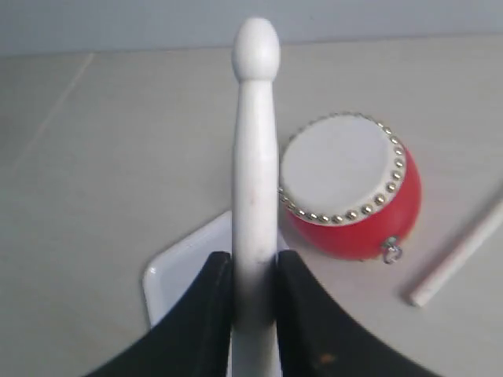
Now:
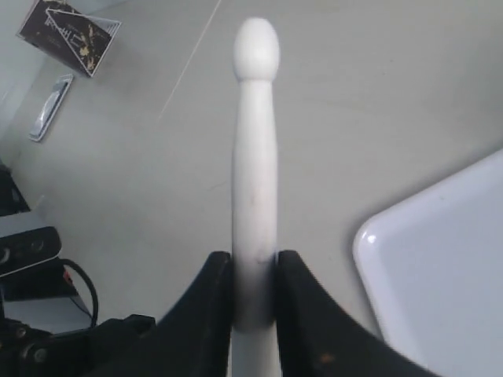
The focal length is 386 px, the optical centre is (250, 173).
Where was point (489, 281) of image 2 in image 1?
hidden
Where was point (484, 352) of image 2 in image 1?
hidden
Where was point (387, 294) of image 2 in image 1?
[159, 304]
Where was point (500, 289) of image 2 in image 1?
hidden
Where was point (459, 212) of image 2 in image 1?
[204, 249]
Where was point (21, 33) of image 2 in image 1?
out of view
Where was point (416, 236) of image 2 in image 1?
[181, 265]
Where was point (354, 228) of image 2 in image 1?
[146, 263]
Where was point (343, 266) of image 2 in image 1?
[137, 290]
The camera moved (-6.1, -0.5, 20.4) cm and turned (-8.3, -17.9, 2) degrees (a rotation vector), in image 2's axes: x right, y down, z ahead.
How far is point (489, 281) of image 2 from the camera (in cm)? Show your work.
Same point in image 1: hidden, so can't triangulate
Estimated depth ≈ 27.4 cm
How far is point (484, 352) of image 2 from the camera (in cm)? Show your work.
Same point in image 1: hidden, so can't triangulate
Estimated depth ≈ 25.9 cm
